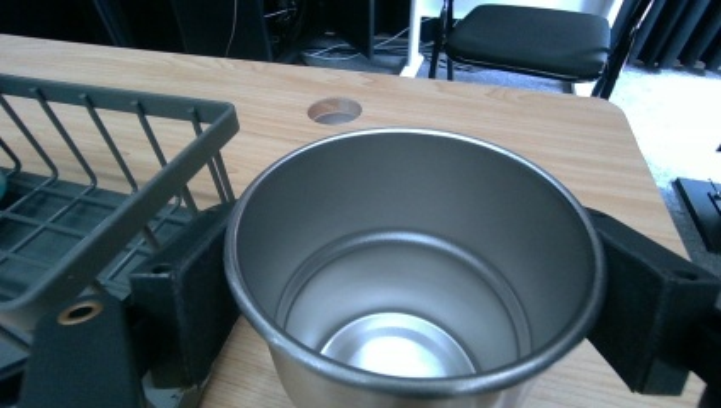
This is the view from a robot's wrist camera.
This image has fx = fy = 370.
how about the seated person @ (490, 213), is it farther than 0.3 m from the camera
This photo doesn't show any seated person.
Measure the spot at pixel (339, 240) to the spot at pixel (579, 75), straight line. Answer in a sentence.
In the real scene, the spot at pixel (339, 240) and the spot at pixel (579, 75) are separated by 0.901 m, point to point.
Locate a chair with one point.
(531, 33)
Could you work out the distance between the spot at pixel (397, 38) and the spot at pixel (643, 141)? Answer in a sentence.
In the real scene, the spot at pixel (397, 38) and the spot at pixel (643, 141) are separated by 1.231 m, point to point.
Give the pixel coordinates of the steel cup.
(415, 255)
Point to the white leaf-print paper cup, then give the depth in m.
This image doesn't seem to have a white leaf-print paper cup in it.
